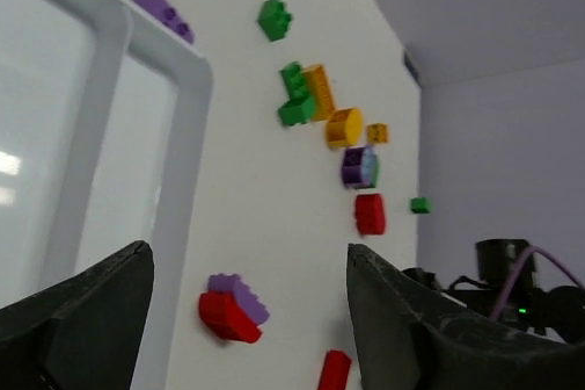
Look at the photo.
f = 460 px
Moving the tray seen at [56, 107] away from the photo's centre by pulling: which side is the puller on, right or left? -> left
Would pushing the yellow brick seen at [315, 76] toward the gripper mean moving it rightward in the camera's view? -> no
